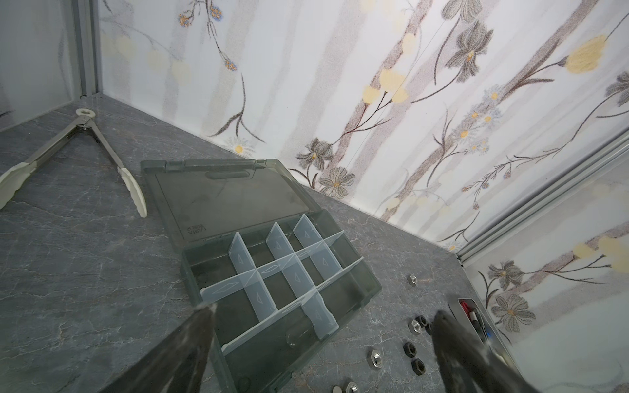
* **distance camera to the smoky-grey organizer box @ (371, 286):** 44 cm
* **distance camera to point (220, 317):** 30 cm
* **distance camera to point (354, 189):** 68 cm
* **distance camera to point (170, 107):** 52 cm
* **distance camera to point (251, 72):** 48 cm
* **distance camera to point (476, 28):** 46 cm
